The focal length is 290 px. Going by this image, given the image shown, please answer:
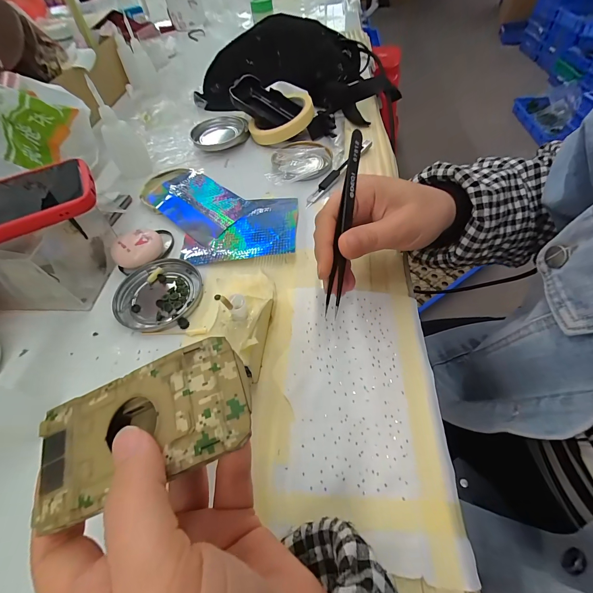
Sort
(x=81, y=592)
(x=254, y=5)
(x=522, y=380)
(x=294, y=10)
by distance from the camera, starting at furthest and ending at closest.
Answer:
(x=294, y=10), (x=254, y=5), (x=522, y=380), (x=81, y=592)

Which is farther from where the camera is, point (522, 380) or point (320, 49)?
point (320, 49)

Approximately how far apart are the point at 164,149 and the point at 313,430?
0.452 metres

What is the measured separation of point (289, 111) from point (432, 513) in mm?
487

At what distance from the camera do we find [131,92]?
1.911 feet

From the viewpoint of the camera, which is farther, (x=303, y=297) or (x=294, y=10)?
(x=294, y=10)

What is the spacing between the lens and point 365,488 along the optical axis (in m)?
0.176

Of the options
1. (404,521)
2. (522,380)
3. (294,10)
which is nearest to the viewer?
(404,521)

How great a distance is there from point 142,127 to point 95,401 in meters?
0.502

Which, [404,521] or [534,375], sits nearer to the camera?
[404,521]

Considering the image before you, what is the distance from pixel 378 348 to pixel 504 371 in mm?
123

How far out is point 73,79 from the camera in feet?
1.506

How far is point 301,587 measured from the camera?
10.7 centimetres

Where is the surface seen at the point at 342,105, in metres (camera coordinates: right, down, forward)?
(0.072, -0.297, 0.450)

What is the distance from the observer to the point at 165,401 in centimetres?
12.5

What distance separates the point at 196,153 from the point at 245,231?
194 millimetres

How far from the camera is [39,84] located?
0.368 metres

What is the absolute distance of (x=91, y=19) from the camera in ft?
2.453

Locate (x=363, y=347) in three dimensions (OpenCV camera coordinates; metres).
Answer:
(0.053, 0.041, 0.229)

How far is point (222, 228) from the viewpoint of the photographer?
1.035ft

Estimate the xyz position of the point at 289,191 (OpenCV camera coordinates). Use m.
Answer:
(-0.009, -0.125, 0.346)

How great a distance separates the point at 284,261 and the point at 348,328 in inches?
3.73

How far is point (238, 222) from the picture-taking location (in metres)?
0.319
